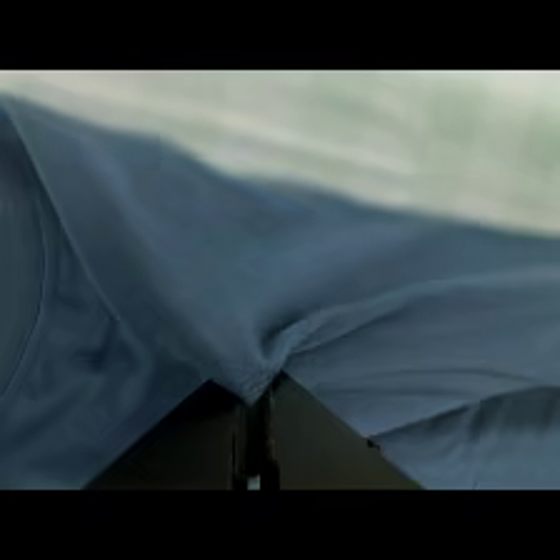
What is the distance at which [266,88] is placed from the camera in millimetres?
277

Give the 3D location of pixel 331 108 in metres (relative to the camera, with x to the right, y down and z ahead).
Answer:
(0.035, -0.089, 0.296)

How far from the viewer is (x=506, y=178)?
36.5 cm

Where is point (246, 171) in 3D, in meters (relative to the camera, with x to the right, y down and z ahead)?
(-0.007, -0.055, 0.280)

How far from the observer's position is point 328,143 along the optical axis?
11.80 inches

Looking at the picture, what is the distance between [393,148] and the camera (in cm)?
31.9

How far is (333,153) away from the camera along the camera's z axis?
30.3 centimetres

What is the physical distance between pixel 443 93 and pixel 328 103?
0.247 ft

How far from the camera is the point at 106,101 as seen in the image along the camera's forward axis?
0.245 meters

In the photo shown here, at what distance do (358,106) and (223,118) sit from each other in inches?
2.96

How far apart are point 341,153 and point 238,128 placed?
5.9 centimetres

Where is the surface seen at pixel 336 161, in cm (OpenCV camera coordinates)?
(3.8, -6.5, 30.4)

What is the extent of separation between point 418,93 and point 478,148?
5.6cm

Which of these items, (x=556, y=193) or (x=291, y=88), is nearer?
(x=291, y=88)

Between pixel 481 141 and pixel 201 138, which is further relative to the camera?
pixel 481 141

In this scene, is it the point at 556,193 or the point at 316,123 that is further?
the point at 556,193

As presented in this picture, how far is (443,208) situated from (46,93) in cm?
22.2

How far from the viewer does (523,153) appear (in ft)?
1.203

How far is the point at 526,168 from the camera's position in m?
0.371

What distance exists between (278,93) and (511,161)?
166mm

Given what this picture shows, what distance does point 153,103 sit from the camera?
25.4 centimetres
